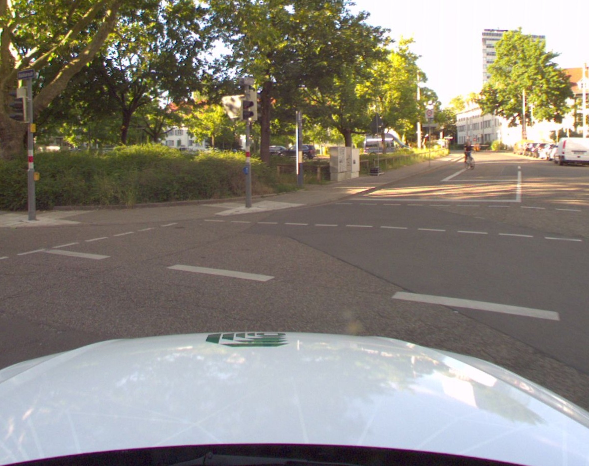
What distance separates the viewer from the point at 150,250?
7.64m

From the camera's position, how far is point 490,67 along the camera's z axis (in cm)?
8068

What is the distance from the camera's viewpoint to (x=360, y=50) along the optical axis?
20698 mm

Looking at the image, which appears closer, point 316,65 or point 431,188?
point 431,188

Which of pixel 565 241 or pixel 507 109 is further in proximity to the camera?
pixel 507 109

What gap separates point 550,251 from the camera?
754cm

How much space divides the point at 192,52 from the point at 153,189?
37.8ft

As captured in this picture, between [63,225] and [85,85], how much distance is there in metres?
15.0

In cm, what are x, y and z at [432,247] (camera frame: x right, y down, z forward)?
(203, 17, 777)

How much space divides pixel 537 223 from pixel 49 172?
11839 millimetres

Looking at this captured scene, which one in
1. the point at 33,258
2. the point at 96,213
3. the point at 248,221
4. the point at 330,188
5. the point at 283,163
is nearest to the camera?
the point at 33,258

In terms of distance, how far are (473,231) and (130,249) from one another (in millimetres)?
5923

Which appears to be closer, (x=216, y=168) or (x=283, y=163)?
(x=216, y=168)

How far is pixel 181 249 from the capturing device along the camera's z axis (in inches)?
306

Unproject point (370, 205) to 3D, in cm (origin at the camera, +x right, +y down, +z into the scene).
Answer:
(195, -77, 1342)

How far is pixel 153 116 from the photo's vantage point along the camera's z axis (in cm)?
3953

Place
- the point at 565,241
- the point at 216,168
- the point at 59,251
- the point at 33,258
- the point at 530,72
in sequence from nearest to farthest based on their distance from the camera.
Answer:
the point at 33,258 → the point at 59,251 → the point at 565,241 → the point at 216,168 → the point at 530,72

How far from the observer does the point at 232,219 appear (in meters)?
11.2

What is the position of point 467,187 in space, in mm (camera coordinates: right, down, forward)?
(6173, -1731, 18485)

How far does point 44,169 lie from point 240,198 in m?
5.63

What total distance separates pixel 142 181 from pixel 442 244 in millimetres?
8623

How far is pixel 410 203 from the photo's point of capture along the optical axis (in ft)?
44.6

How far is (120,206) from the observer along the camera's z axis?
12564 mm
